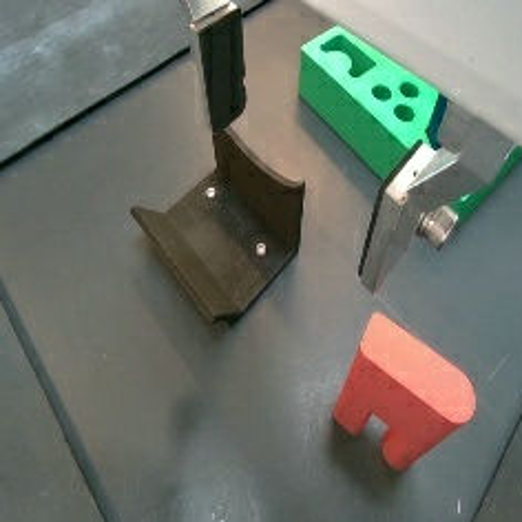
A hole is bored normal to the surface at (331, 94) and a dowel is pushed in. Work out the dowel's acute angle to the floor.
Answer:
0 deg
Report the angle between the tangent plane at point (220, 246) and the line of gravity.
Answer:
90 deg
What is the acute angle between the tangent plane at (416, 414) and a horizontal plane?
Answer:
88 deg
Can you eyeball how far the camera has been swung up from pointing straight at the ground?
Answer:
33 deg
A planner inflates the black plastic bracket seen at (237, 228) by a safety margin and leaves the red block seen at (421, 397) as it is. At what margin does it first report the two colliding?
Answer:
9 cm
